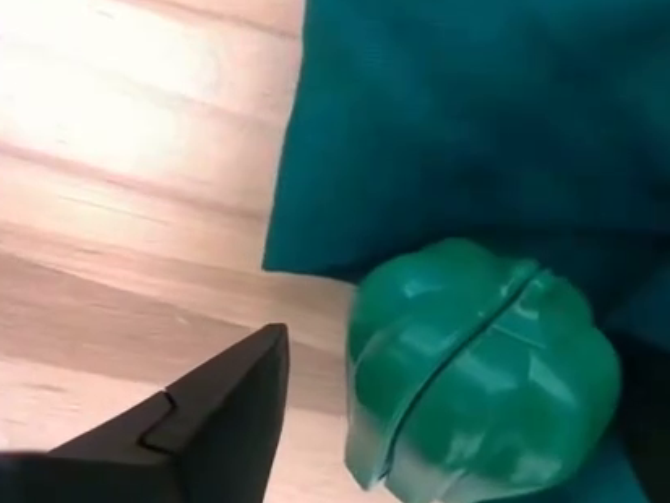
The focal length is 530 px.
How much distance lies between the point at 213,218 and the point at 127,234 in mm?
21

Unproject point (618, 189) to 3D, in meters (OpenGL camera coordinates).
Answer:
(0.055, 0.012, -0.097)

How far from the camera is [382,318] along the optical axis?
9.4 cm

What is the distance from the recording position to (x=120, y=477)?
5.0 centimetres

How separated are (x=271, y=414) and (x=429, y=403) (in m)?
0.028

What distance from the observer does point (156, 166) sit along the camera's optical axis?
0.413 feet

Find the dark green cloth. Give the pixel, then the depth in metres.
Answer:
(557, 111), 0.088 metres

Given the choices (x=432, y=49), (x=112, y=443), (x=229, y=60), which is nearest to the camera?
(x=112, y=443)

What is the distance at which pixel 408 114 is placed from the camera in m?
0.090

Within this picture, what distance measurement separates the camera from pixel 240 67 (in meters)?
0.120

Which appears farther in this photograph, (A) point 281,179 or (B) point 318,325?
(B) point 318,325

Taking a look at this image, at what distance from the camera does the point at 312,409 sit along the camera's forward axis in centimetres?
13.6

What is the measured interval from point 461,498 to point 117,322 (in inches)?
3.57

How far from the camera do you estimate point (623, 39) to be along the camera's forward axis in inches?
3.21

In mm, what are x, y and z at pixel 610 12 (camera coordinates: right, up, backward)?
(44, 38, -80)

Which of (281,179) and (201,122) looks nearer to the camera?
(281,179)

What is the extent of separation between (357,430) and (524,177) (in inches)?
2.28

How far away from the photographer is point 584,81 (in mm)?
85
